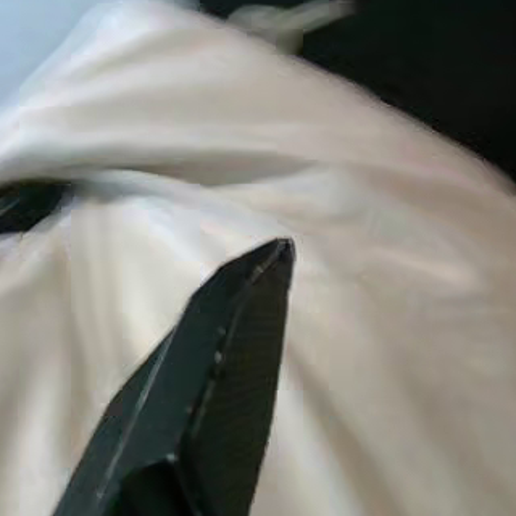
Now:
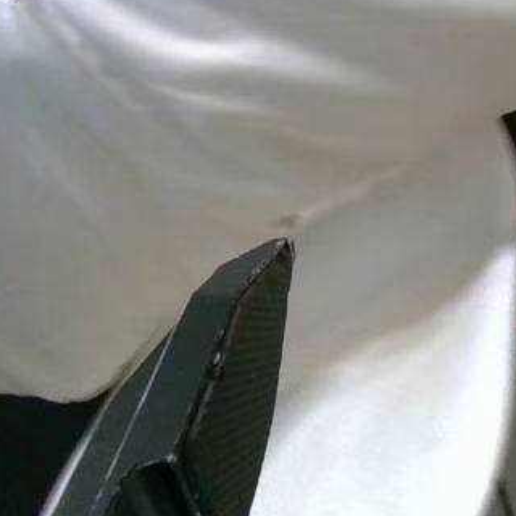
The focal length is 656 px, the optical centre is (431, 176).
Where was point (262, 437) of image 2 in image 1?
on the gripper
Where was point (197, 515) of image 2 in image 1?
on the gripper
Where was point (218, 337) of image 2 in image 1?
on the gripper
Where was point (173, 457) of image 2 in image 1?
on the gripper
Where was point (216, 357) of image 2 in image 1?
on the gripper
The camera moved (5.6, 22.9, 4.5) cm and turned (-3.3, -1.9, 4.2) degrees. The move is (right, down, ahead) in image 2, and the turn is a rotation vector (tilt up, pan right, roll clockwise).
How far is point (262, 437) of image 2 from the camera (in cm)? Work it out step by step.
In image 1: it moves with the camera, so can't triangulate
Depth by eye ≈ 8.8 cm
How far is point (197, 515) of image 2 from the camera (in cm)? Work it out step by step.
In image 1: it moves with the camera, so can't triangulate
Depth by eye ≈ 7.0 cm
